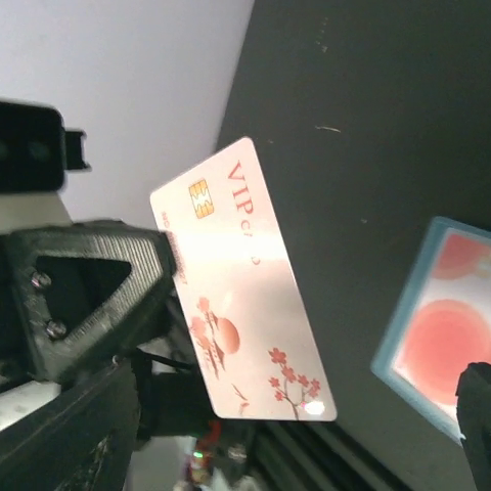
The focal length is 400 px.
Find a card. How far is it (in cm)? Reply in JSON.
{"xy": [234, 278], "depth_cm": 12.9}
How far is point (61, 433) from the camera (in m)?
0.066
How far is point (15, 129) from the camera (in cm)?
18.0
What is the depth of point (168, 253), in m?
0.143
